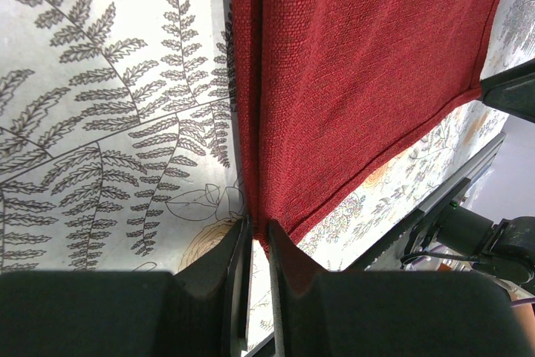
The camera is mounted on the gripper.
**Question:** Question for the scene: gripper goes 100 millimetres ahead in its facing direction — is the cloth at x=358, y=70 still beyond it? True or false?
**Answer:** false

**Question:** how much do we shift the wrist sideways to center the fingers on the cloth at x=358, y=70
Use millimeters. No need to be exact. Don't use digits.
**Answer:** right: forty-nine millimetres

